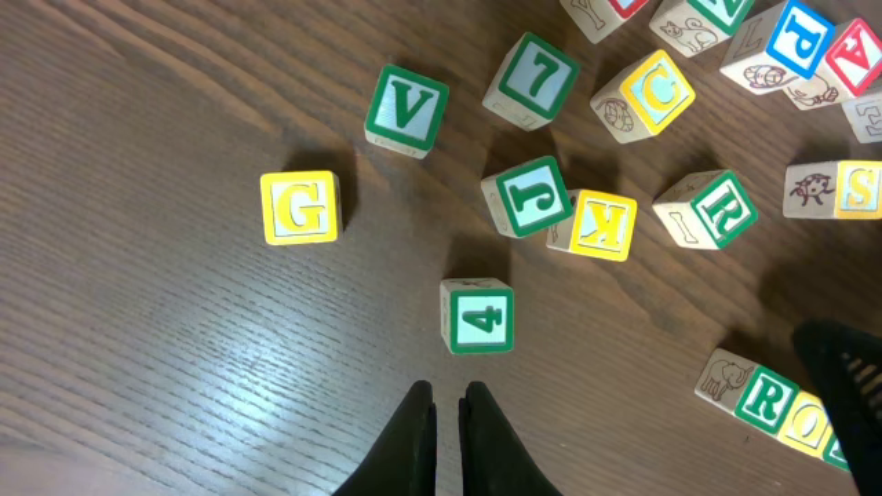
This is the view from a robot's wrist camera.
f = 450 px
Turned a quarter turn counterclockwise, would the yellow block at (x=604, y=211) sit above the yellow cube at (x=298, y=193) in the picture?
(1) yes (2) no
1
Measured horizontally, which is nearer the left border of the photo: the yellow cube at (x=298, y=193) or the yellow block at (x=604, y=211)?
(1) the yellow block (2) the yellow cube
2
